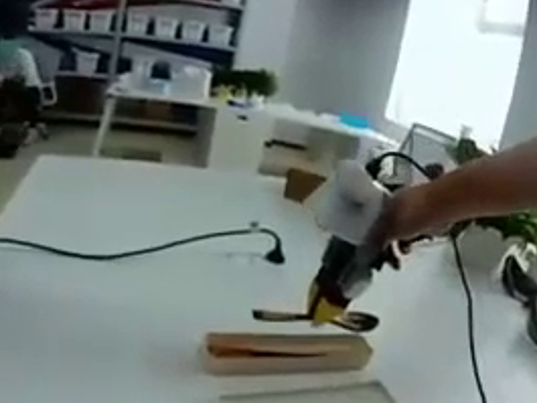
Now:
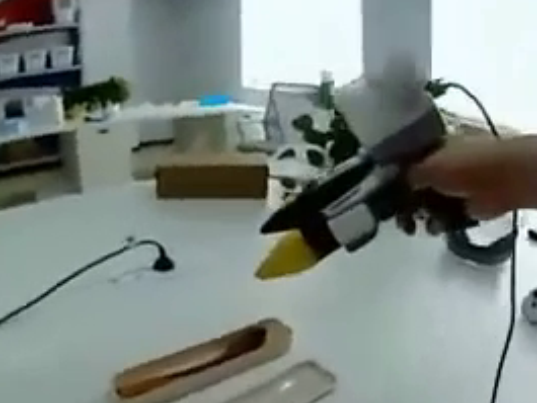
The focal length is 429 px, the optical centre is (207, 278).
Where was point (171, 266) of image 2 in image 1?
[281, 260]
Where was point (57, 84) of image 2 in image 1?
[210, 59]
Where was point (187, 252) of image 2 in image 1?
[299, 252]
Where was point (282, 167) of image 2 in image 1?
hidden
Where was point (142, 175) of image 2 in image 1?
[270, 170]
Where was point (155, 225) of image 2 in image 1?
[276, 220]
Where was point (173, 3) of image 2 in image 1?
[337, 15]
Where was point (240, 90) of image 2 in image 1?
[381, 119]
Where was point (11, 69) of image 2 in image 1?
[167, 33]
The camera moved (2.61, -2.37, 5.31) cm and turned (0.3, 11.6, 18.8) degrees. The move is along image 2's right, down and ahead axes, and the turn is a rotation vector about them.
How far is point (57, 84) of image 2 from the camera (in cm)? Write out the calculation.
Match in image 1: (210, 59)
Lens distortion: too large to triangulate
Estimated depth ≈ 507.8 cm
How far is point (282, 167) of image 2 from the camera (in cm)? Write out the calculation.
Match in image 1: hidden, so can't triangulate
Estimated depth ≈ 110.8 cm
